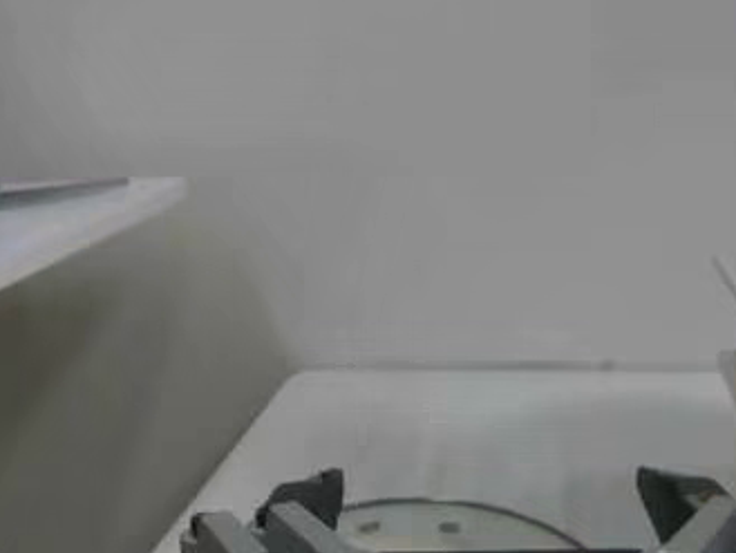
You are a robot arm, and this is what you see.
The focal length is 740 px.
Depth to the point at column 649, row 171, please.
64.2cm
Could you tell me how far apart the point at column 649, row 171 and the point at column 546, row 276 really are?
13.5cm
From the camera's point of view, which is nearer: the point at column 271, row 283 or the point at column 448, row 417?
The point at column 448, row 417
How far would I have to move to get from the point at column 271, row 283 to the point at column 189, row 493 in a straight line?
28.0cm
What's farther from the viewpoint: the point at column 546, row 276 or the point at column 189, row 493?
The point at column 189, row 493
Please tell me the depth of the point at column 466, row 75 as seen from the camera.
65.6cm
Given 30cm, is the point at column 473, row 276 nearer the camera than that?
No
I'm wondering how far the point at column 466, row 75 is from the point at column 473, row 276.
18.7cm
